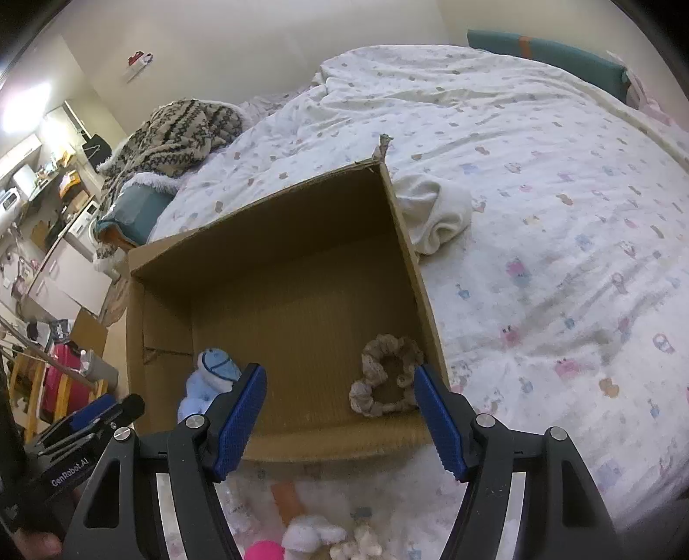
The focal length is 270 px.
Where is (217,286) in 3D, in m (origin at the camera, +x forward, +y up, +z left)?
(0.311, -0.006, 0.160)

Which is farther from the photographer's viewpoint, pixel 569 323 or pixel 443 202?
pixel 443 202

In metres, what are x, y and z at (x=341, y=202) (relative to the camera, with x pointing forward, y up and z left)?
(0.210, 0.063, 0.002)

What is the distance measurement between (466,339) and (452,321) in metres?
0.023

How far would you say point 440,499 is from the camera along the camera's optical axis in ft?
0.460

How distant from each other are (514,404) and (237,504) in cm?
28.2

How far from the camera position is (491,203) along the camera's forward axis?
295 mm

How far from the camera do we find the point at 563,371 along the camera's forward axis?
6.41 inches

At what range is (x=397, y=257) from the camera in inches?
10.20

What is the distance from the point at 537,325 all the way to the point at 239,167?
2.535 feet

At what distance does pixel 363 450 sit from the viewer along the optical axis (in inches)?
5.10

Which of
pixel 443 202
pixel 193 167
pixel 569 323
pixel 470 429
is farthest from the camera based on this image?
pixel 193 167

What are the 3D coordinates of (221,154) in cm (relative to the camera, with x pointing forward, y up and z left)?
(74.1, 41.8, 39.7)

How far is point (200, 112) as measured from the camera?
739mm

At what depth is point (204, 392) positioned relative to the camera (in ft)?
0.765

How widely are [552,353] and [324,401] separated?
220 millimetres

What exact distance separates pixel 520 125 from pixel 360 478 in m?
0.648

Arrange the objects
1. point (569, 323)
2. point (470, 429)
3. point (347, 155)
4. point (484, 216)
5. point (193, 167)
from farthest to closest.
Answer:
point (193, 167), point (347, 155), point (484, 216), point (569, 323), point (470, 429)

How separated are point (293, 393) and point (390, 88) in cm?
102.2

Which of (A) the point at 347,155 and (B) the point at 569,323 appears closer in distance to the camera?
(B) the point at 569,323

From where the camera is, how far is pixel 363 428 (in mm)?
187

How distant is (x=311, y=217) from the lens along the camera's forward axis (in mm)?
224

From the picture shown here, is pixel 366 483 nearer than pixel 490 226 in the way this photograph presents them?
Yes
